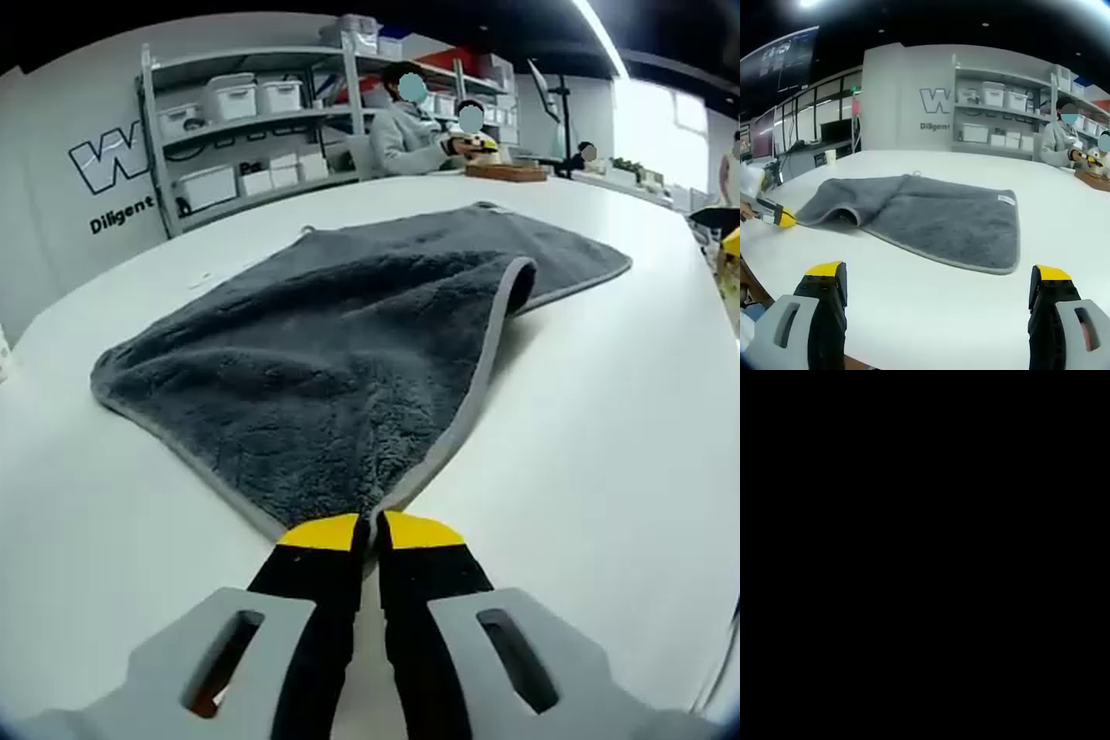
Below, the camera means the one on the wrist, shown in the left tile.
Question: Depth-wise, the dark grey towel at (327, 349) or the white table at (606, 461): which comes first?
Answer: white table

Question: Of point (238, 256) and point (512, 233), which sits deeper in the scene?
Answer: point (238, 256)

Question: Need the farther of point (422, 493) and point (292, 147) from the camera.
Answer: point (292, 147)

